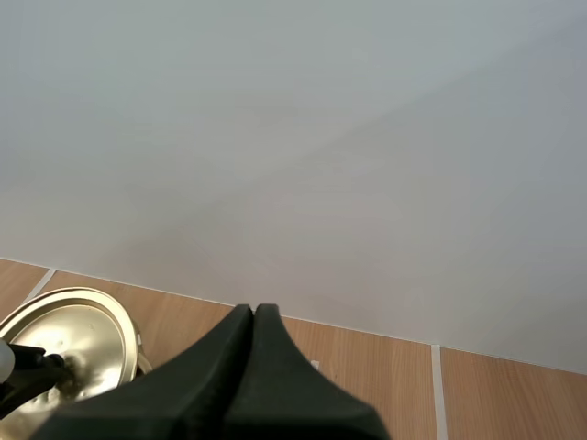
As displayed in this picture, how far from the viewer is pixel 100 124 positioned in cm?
34.9

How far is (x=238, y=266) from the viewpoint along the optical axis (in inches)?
18.59

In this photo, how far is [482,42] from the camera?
9.22 inches

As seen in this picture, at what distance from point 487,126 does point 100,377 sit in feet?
1.389

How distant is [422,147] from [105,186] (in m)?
0.349

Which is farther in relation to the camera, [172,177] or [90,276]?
[90,276]

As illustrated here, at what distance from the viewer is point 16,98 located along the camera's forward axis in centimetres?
34.8

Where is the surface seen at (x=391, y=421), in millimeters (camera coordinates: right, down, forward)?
(117, 242, 432)

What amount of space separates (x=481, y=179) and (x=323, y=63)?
167 mm

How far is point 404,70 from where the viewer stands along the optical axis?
0.840 ft

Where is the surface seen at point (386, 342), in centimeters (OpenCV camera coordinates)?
(13.0, 17.0, 50.8)

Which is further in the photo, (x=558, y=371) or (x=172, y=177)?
(x=558, y=371)

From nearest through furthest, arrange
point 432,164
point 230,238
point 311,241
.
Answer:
point 432,164
point 311,241
point 230,238

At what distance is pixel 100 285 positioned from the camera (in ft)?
1.863

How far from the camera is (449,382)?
46.7 cm

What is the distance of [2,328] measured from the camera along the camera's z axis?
1.249 feet

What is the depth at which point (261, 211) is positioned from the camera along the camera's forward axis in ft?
1.275

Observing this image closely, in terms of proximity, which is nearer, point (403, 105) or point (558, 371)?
point (403, 105)

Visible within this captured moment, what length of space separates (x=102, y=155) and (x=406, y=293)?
0.385 metres

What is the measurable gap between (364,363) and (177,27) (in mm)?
445

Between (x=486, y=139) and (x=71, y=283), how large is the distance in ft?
2.001

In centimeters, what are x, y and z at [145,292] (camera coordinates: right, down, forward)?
(-23.8, 11.0, 56.0)

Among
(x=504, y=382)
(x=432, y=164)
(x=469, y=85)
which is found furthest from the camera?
(x=504, y=382)
